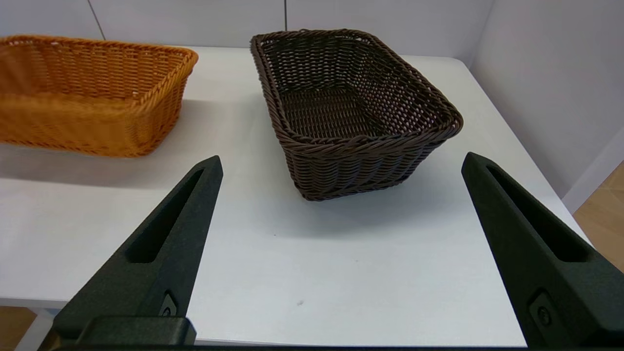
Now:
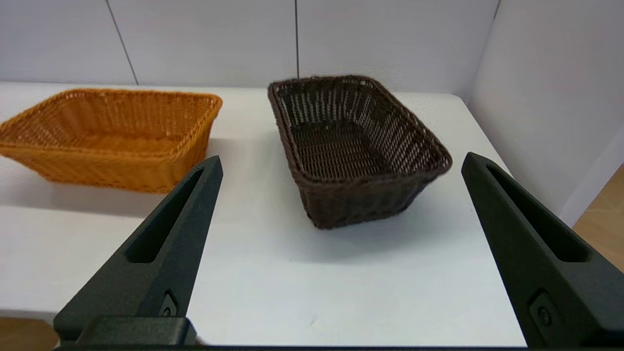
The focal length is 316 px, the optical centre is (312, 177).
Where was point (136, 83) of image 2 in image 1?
[103, 39]
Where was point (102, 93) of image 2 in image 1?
[55, 42]
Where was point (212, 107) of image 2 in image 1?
[186, 62]
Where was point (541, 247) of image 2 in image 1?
on the gripper
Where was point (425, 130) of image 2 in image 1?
[430, 88]
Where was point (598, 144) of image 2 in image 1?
out of view
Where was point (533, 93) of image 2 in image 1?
[548, 53]
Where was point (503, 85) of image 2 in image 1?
[512, 46]
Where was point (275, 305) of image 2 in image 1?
[254, 286]
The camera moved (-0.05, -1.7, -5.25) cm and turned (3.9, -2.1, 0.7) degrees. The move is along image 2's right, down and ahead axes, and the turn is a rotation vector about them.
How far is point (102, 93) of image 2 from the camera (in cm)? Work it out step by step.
In image 1: (55, 42)
Lens distortion: small
With the camera's turn undone = (55, 42) rotated by (-3.9, 2.1, -0.7) degrees = (78, 73)
Shift in x = 78 − 102 = -24 px
Pixels from centre = 78 − 312 = -234 px
Depth = (focal length × move right − pixels from centre × move ahead) ÷ shift = (316 × (-0.05) − (-234) × (-5.25)) ÷ (-24) = (-15.8 − 1228.5) ÷ (-24) = -1244.3 ÷ (-24) = 51.8 cm
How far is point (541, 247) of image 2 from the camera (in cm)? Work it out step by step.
In image 1: it moves with the camera, so can't triangulate
Depth by eye ≈ 7.9 cm
